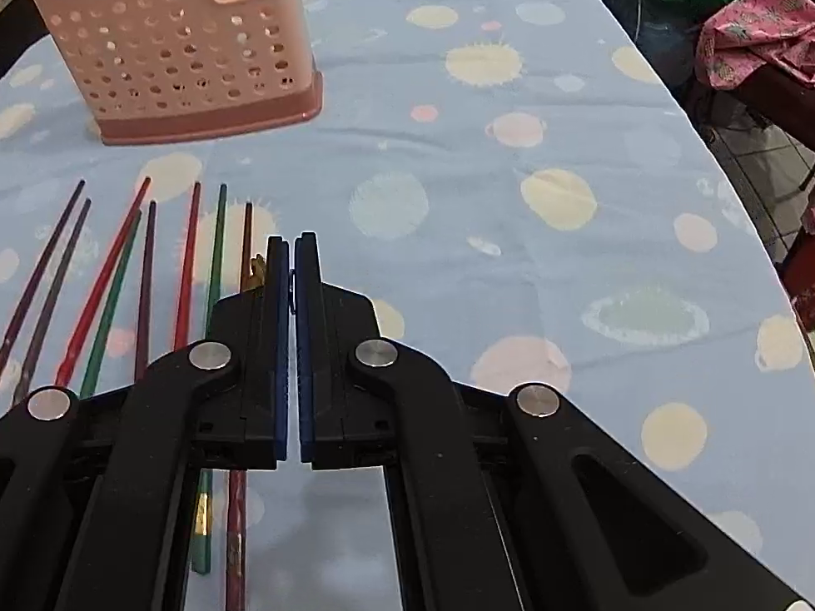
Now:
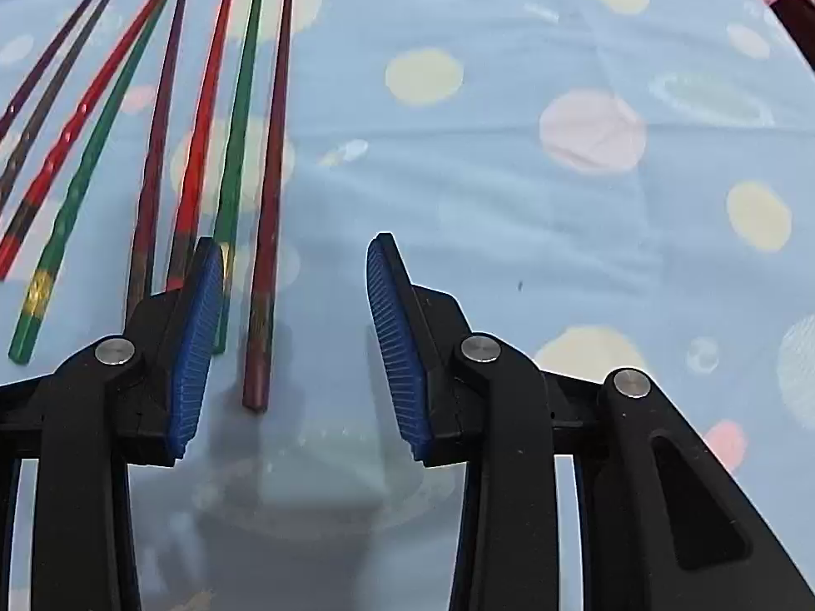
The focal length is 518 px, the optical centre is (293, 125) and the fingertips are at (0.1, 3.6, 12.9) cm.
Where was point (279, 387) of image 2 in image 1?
[255, 594]
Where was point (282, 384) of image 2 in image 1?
[255, 594]
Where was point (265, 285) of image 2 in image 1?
[237, 525]
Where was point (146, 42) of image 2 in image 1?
[122, 278]
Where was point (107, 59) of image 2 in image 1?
[89, 295]
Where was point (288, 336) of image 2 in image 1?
[261, 557]
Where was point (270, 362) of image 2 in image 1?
[244, 580]
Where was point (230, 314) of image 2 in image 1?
[211, 544]
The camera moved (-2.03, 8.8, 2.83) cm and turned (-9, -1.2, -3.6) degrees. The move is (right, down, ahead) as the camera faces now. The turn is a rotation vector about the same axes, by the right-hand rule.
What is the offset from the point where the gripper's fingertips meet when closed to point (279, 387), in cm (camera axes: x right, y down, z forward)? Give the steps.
Match in image 1: (255, 594)
Lens distortion: too large to triangulate
Estimated depth ≈ 14.7 cm
Right of the camera ≈ -0.4 cm
Down from the camera ≈ 8.2 cm
From the fingertips = (right, down, depth) − fingertips = (-0.4, 8.2, 14.7) − (0.1, 3.6, 12.9) = (-0.5, 4.6, 1.8) cm
Would closing now pinch that exact spot? no
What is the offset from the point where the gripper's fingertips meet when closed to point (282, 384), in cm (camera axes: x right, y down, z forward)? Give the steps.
Match in image 1: (255, 594)
Lens distortion: too large to triangulate
Estimated depth ≈ 14.8 cm
Right of the camera ≈ -0.3 cm
Down from the camera ≈ 8.1 cm
From the fingertips = (right, down, depth) − fingertips = (-0.3, 8.1, 14.8) − (0.1, 3.6, 12.9) = (-0.4, 4.5, 1.9) cm
Would closing now pinch that exact spot? no
